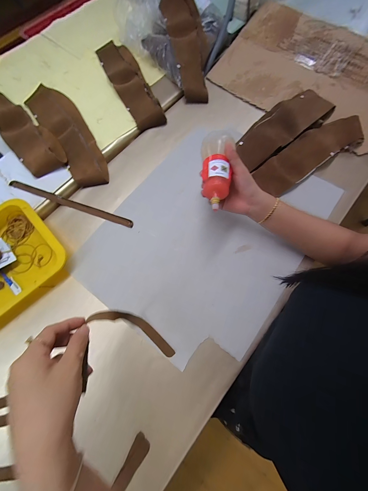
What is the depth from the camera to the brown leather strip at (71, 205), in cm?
48.1
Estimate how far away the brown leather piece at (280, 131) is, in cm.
50.5
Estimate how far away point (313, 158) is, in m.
0.48
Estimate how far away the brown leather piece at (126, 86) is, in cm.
57.0
